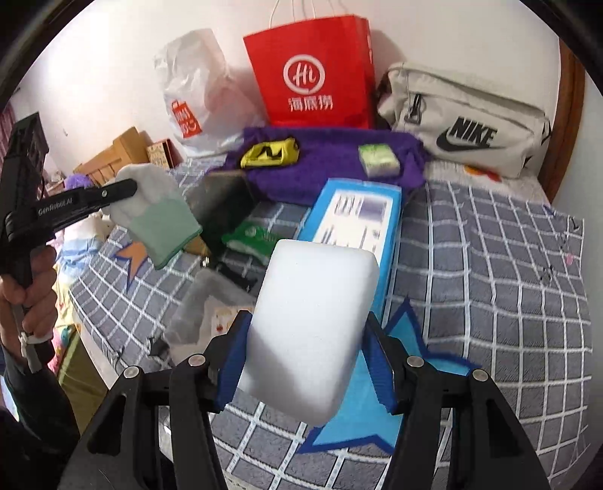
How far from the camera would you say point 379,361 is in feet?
0.26

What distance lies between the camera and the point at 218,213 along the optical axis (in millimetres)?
279

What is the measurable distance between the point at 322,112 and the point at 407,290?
0.38 m

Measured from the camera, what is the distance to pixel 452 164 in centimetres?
35.0

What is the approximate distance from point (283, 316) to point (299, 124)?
46.5 cm

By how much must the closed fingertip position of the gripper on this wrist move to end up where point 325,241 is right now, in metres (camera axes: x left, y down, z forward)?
(-0.016, -0.050, 0.078)

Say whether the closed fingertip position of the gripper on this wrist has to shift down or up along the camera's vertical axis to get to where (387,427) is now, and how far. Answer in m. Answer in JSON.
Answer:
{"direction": "down", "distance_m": 0.103}

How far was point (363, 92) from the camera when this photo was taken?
34.0 centimetres

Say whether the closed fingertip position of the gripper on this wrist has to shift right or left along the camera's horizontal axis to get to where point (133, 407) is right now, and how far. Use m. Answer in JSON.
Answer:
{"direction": "left", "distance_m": 0.053}

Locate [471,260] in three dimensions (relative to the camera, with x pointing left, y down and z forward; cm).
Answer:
(-18.6, 0.4, 21.5)

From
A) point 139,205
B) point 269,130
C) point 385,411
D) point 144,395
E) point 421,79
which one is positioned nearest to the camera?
point 144,395

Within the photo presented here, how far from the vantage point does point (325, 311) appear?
0.297 feet

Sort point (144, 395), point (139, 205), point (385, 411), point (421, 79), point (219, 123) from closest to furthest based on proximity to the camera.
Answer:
1. point (144, 395)
2. point (385, 411)
3. point (139, 205)
4. point (421, 79)
5. point (219, 123)

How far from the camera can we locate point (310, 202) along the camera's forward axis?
12.19 inches

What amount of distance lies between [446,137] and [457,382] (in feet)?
1.34

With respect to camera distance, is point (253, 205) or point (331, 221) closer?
point (331, 221)

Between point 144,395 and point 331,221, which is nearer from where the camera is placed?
point 144,395

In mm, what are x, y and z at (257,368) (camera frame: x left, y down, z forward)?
(22, 50, 95)

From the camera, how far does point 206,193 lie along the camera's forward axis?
0.29 m

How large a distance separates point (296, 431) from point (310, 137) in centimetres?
48.3

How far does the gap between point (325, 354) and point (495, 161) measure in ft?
1.49

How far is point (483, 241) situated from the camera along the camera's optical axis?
23.7cm

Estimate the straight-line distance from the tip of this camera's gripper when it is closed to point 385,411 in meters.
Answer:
0.12

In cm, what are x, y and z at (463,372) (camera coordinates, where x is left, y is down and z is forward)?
(-13.7, 10.1, 15.0)

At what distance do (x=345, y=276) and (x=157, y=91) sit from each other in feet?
3.11

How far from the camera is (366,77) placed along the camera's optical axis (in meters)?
0.32

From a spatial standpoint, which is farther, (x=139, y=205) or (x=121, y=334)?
(x=121, y=334)
